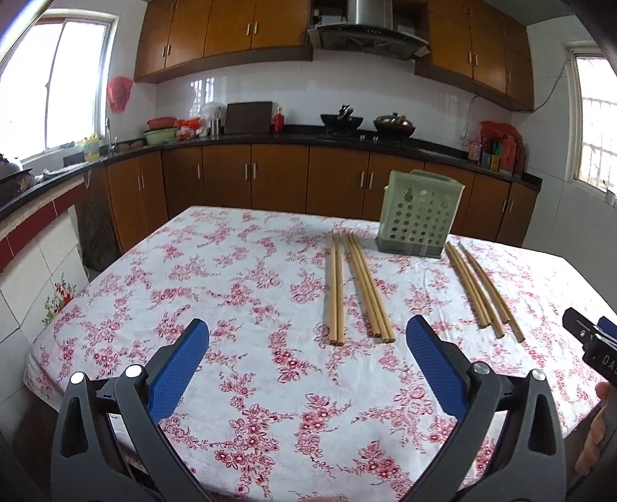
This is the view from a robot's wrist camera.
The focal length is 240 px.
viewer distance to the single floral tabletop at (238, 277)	0.306 m
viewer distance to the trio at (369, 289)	0.296 m
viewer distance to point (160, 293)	0.259 m
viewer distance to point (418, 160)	1.312 m
